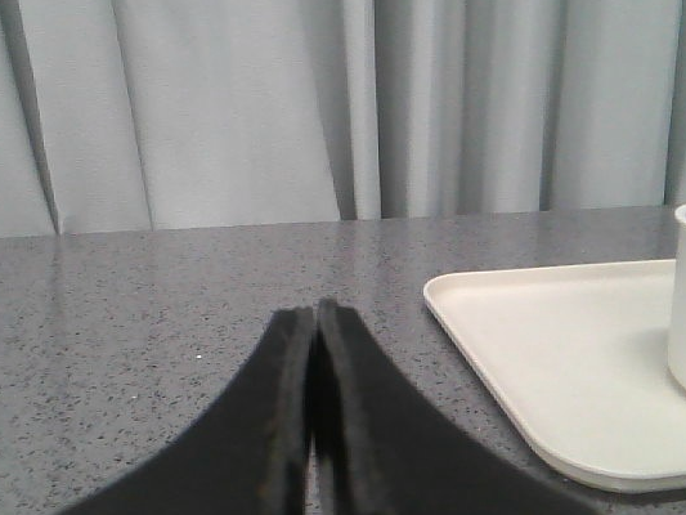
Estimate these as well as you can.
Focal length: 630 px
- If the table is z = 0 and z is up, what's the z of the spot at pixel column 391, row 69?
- 14.8 cm
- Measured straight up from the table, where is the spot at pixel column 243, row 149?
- 7.7 cm
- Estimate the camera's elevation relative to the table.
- 17.6 cm
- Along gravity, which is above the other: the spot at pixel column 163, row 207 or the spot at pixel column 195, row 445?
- the spot at pixel column 195, row 445
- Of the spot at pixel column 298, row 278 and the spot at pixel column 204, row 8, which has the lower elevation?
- the spot at pixel column 298, row 278
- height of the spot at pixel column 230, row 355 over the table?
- 0.0 cm
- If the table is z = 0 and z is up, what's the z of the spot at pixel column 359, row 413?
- 13.1 cm
